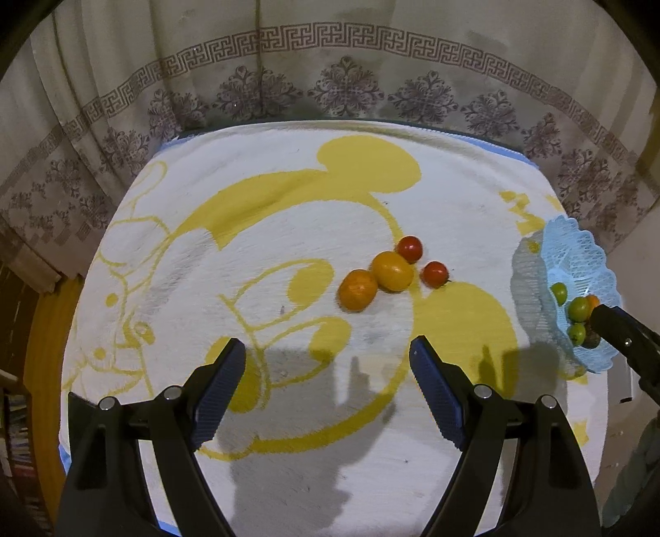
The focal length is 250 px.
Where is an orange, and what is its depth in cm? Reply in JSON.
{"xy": [358, 288], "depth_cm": 22.3}
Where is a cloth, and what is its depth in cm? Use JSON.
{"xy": [221, 243], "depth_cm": 27.6}
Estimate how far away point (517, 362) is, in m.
0.21
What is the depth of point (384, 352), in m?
0.23
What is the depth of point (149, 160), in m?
0.39
